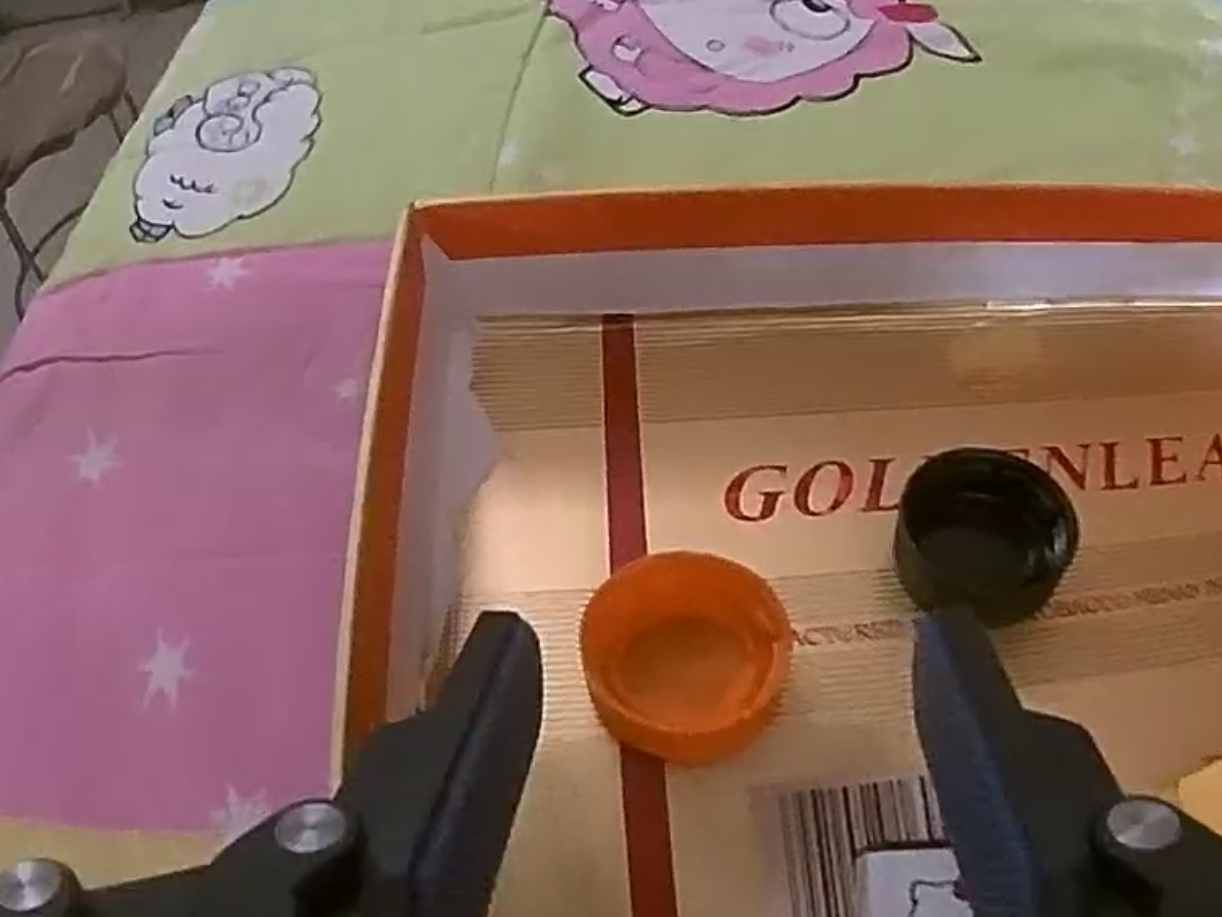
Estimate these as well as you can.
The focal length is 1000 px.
Is the orange cap at column 689, row 676 narrow enough for the robot's fingers, which open to 1 cm?
A. Yes B. No
B
With respect to the orange cap at column 689, row 676, what is the relative position of the cartoon sheep cloth at column 745, row 26 along the camera's left/right, up/down and forward/back axes?
A. 1.0 cm right, 14.7 cm down, 13.3 cm forward B. 1.0 cm right, 14.7 cm up, 13.3 cm forward
B
